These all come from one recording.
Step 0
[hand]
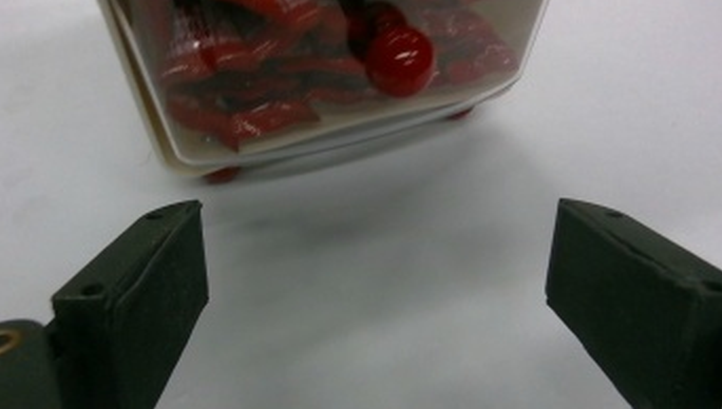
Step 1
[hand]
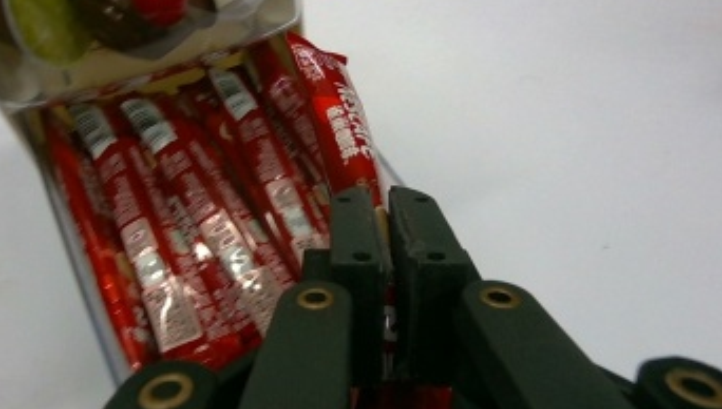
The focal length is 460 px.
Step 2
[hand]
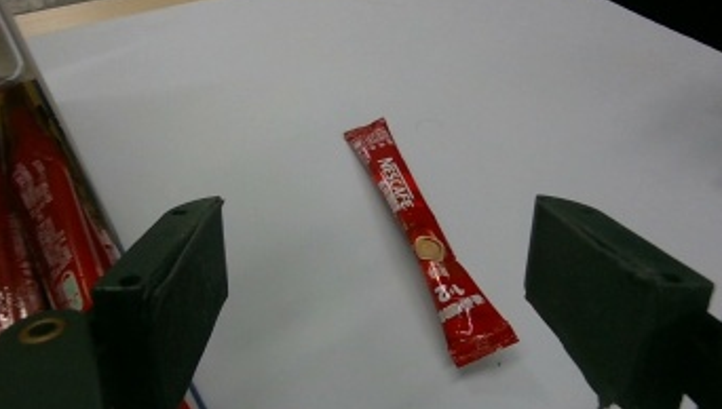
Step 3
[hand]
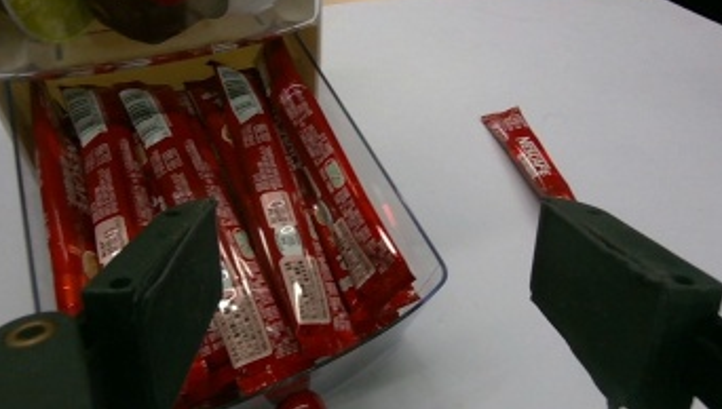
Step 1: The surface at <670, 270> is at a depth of 24 centimetres.
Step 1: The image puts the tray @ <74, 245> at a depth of 17 centimetres.
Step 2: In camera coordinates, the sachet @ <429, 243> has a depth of 21 centimetres.
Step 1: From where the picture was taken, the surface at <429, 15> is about 41 centimetres away.
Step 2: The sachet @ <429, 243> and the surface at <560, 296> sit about 12 centimetres from each other.
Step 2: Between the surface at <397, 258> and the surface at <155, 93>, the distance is 19 centimetres.
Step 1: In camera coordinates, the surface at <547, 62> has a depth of 37 centimetres.
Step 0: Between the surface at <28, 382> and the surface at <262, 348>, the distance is 8 centimetres.
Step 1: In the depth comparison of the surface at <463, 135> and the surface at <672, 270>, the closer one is the surface at <672, 270>.
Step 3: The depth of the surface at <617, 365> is 8 centimetres.
